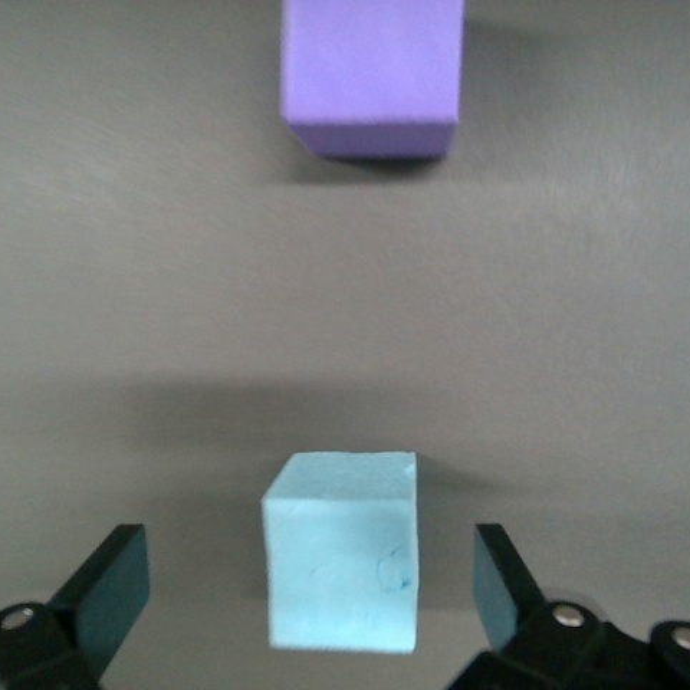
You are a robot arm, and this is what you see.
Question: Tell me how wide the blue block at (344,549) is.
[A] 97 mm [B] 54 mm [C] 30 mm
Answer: [B]

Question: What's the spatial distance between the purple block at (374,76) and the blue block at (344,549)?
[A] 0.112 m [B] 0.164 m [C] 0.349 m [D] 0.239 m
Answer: [B]

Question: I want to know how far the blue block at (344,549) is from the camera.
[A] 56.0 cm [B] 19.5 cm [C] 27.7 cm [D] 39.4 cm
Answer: [B]

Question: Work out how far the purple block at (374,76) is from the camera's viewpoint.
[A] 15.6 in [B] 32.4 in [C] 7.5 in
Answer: [C]

